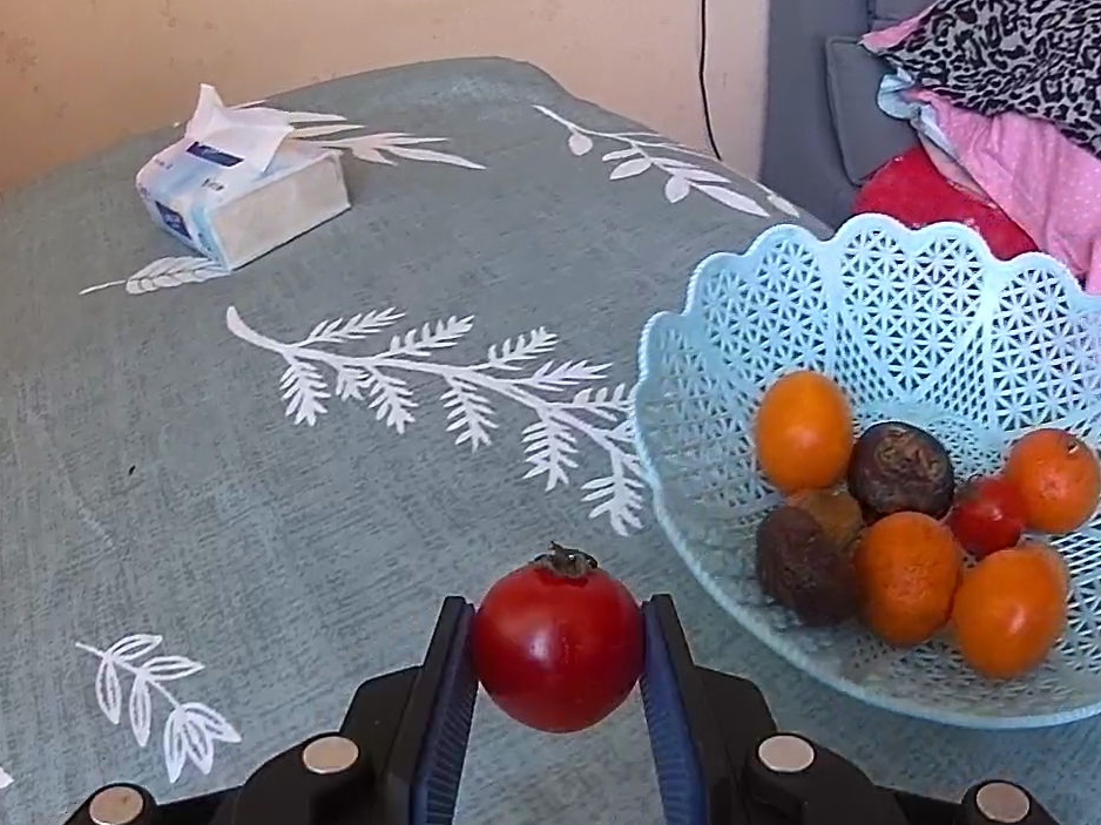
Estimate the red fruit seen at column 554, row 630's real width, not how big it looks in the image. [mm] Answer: 28 mm
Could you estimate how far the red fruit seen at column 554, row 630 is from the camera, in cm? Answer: 10.7 cm
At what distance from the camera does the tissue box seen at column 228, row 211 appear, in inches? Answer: 13.9 in
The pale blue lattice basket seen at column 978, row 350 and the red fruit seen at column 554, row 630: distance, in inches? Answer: 9.8 in
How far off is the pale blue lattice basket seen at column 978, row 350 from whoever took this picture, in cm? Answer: 26.8 cm
